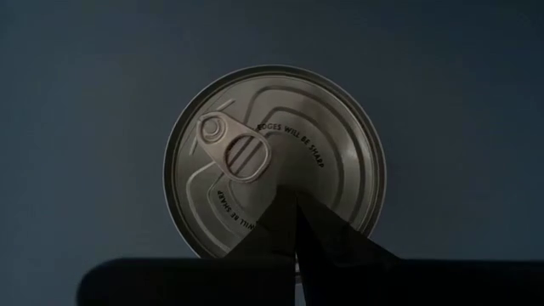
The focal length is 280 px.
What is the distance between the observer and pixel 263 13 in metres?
0.120

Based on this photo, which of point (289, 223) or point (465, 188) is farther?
point (465, 188)

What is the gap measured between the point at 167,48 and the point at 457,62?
5.03 inches

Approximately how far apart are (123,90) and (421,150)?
0.139 metres

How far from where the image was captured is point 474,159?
0.393 feet

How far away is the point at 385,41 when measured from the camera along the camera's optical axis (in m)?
0.117

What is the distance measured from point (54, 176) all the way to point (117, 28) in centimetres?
7.9

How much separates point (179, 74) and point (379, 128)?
9.3 centimetres

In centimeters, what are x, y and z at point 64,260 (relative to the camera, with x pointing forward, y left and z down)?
(14.1, 10.8, 5.4)

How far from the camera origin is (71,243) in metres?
0.139

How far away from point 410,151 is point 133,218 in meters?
0.135

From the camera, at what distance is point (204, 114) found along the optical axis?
0.388ft

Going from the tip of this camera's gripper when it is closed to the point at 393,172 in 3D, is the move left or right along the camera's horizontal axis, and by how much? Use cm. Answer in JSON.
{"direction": "right", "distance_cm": 4.4}

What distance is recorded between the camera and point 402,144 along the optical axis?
0.121 meters

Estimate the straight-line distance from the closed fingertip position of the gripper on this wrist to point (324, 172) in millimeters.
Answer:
18

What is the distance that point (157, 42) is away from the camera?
0.411 ft

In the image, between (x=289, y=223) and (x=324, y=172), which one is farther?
(x=324, y=172)

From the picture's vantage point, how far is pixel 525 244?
0.122 meters

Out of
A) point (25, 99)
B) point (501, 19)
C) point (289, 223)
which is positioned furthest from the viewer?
point (25, 99)

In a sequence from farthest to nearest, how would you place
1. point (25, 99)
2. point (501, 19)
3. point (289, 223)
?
point (25, 99)
point (501, 19)
point (289, 223)

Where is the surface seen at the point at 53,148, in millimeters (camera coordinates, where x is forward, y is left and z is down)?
(135, 109, -4)

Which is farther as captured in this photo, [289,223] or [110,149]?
[110,149]

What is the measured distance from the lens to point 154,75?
127mm

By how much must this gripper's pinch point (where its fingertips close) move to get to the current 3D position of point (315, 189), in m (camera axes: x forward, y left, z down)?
(0.009, -0.008, -0.005)

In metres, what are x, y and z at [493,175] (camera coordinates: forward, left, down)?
(0.120, -0.097, 0.009)

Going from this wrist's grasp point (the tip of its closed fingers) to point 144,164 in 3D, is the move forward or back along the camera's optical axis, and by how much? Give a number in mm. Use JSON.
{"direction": "forward", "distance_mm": 22}

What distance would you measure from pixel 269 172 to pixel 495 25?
112 millimetres
